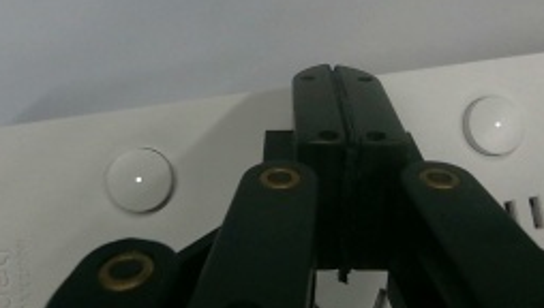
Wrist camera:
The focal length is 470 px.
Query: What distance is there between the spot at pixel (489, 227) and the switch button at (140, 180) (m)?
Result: 0.075 m.
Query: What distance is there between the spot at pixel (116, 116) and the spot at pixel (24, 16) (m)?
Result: 0.062 m.
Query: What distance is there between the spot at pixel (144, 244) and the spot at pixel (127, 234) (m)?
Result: 0.044 m.
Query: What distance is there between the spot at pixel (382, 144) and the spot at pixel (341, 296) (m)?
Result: 0.044 m.
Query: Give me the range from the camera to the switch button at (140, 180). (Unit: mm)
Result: 108 mm.
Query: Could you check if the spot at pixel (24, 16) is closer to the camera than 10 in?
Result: Yep.
